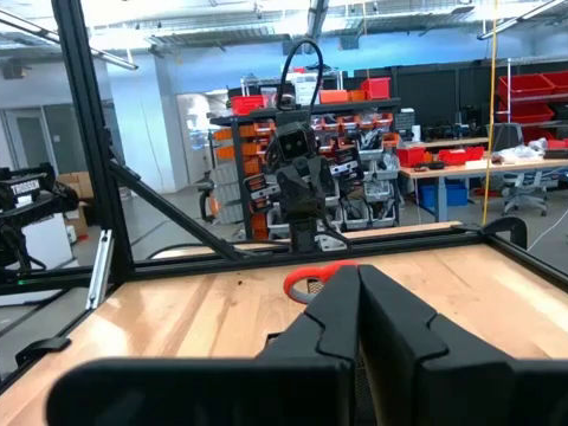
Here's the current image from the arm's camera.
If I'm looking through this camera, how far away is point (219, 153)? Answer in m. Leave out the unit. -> 2.555
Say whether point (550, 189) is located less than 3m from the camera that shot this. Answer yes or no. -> no
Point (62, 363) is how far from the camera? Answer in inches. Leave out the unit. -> 19.4
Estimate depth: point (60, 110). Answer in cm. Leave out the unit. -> 449.3
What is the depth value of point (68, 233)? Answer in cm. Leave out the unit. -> 312.0
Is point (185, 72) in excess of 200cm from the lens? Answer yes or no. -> yes
